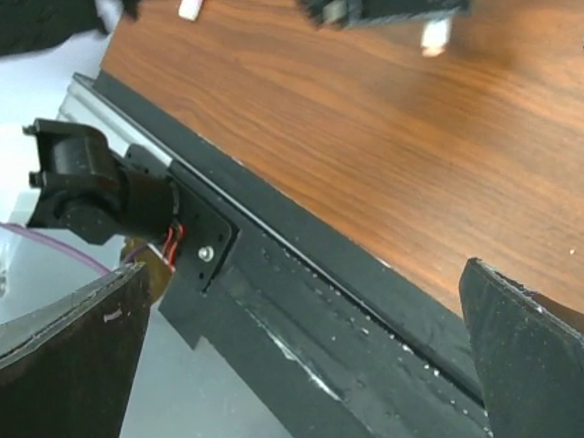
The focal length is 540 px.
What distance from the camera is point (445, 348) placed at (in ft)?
1.14

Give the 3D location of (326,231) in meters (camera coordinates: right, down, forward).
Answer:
(0.027, 0.009, 0.423)

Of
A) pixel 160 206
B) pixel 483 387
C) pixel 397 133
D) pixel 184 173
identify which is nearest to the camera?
pixel 483 387

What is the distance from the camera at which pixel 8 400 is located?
0.271ft

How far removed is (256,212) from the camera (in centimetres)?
47.4

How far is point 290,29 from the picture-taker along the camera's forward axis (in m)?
0.48

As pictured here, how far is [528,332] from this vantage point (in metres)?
0.10

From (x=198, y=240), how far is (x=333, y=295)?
0.508 feet

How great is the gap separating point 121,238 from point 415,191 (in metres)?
0.35

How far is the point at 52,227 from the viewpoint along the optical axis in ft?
1.44

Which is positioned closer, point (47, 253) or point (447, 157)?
point (447, 157)

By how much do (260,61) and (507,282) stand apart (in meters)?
0.42

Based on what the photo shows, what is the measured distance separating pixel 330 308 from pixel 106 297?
0.30m

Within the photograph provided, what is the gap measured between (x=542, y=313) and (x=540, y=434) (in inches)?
0.86

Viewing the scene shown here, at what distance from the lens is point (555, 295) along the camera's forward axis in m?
0.31

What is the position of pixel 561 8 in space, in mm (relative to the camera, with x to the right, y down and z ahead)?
(169, -132, 330)

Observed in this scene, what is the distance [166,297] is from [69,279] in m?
0.20

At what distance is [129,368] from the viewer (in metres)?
0.14

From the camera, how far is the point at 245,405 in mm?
439

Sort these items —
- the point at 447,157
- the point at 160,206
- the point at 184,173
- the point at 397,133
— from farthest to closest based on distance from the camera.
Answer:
1. the point at 184,173
2. the point at 160,206
3. the point at 397,133
4. the point at 447,157

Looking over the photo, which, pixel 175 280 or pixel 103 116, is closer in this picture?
pixel 175 280

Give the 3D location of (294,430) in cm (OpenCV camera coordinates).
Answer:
(0.2, 15.8, 40.5)

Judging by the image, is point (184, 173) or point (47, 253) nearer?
point (184, 173)
